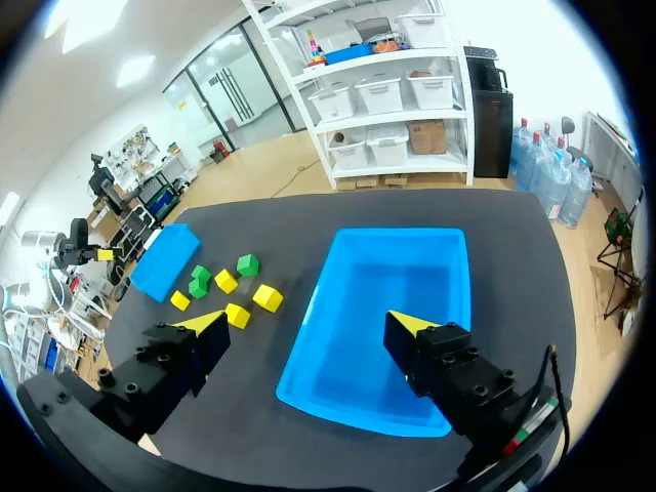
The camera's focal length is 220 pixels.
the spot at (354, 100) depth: 4.2 ft.
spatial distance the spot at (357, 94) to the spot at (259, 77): 7.4 ft.
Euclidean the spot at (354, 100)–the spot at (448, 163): 2.6 ft.
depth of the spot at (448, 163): 4.0 ft.
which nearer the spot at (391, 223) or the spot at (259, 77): The spot at (391, 223).
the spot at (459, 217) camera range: 1.0 ft.
